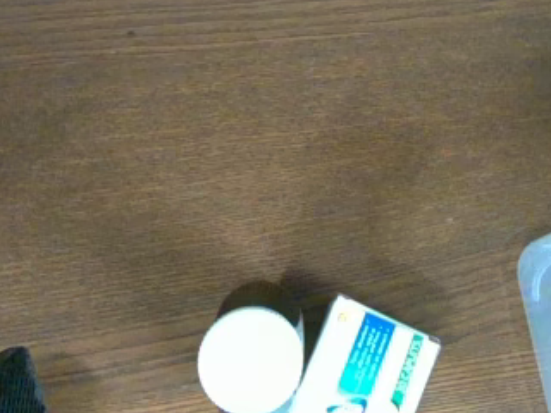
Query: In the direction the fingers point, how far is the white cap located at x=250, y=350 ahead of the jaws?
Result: 5.0 centimetres
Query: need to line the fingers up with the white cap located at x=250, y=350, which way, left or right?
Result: left
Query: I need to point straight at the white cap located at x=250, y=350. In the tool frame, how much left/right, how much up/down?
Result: 1.7 centimetres to the left and 4.1 centimetres down
